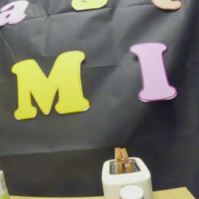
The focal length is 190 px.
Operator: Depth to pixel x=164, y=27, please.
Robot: 836 mm
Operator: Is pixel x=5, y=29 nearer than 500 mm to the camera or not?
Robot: No
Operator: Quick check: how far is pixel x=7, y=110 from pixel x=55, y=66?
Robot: 312 mm
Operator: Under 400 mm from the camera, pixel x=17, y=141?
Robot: No
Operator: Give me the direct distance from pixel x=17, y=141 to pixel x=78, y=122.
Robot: 298 mm
